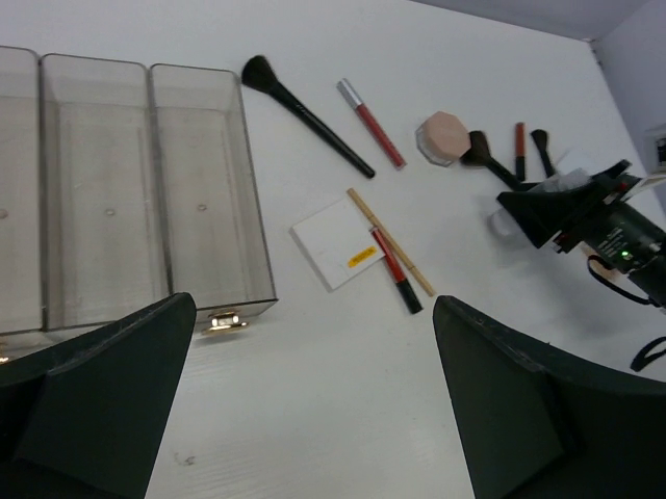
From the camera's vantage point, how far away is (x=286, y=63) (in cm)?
48.1

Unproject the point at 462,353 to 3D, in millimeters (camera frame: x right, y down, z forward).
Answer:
(39, 29, 118)

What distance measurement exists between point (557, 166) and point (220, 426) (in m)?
0.583

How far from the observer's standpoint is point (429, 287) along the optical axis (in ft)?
1.483

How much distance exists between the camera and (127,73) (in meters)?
0.350

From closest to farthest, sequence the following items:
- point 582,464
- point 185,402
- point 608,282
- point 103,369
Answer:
point 582,464 < point 103,369 < point 185,402 < point 608,282

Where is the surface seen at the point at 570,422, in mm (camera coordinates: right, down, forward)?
(40, 27, 66)

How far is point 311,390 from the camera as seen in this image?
14.58 inches

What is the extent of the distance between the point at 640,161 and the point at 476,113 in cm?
40.1

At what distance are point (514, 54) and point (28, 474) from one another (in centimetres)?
80.3

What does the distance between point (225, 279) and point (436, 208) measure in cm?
27.1

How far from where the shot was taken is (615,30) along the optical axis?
807 millimetres

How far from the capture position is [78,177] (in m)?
0.351

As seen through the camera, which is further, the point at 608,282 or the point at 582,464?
the point at 608,282

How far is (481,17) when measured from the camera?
0.719 metres

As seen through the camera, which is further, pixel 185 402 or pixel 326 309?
pixel 326 309

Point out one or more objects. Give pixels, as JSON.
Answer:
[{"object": "clear bins", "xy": [250, 197]}]

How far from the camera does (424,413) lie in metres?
0.406
